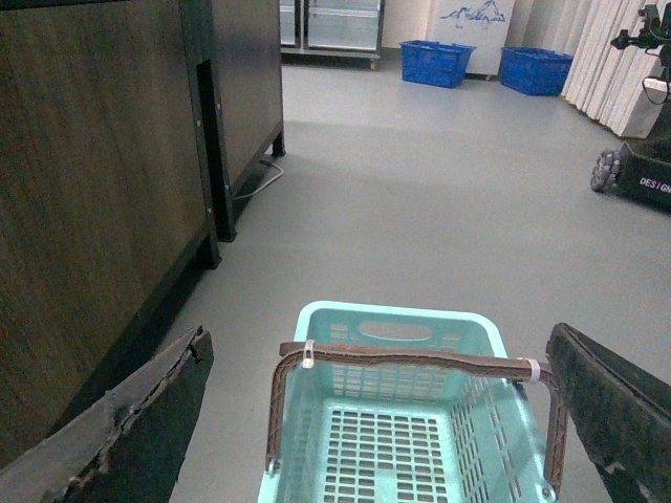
1. Where is the handle at [333, 353] vertically relative to where my hand is pointing, in the wrist camera image? Tell me briefly.
You need 0.208 metres down.
2. How far should the hand move laterally to line up with the handle at [333, 353]? Tell me briefly.
Around 0.011 metres to the left.
3. How much reach is still needed along the approach axis to get level with the handle at [333, 353]? Tell me briefly.
0.216 metres forward.
